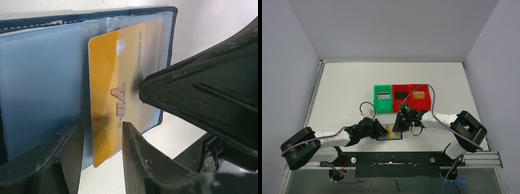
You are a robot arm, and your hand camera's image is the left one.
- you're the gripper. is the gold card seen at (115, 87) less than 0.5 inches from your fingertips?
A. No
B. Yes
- A
